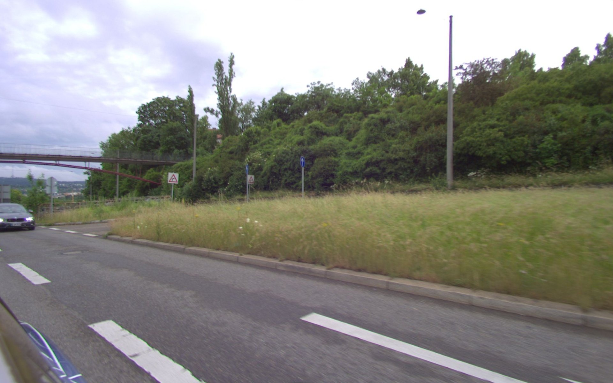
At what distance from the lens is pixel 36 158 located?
40.7 m

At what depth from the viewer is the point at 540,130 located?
60.9ft

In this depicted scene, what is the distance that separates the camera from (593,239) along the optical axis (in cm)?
441

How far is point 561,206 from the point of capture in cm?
642

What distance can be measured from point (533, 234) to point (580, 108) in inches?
739

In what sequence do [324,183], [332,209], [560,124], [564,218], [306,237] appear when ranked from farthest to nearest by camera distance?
[324,183] > [560,124] > [332,209] > [306,237] > [564,218]

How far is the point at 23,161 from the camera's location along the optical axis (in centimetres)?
4047

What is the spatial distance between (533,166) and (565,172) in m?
1.50

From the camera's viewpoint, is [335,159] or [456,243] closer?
[456,243]

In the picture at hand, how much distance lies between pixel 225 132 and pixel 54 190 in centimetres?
3527

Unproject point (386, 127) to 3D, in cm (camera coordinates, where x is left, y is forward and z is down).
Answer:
(-744, 2787, -537)

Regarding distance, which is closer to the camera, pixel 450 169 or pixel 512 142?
pixel 512 142

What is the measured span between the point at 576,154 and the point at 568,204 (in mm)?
14455

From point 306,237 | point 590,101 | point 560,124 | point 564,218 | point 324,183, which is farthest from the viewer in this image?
point 324,183

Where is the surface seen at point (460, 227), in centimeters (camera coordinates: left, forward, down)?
(-303, 606, 68)

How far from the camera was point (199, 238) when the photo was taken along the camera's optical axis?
907 centimetres

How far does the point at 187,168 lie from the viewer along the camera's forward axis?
4651 centimetres

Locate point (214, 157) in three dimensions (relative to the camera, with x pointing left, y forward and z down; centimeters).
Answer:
(1330, 4859, -489)

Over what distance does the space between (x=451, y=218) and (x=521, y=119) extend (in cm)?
1609

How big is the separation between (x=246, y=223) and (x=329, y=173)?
2066 cm

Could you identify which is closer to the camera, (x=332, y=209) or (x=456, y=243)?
(x=456, y=243)

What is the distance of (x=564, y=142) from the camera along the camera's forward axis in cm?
1746

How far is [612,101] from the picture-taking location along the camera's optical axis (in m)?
18.8
